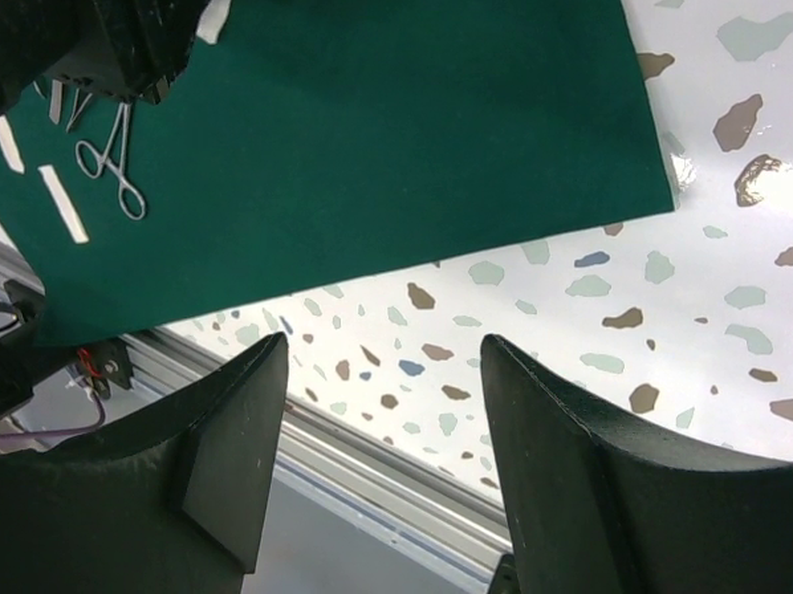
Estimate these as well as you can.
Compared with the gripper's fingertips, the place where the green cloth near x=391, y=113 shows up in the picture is higher.
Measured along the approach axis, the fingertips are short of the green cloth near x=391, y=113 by 14.3 centimeters.
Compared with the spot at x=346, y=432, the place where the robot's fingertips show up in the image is higher.
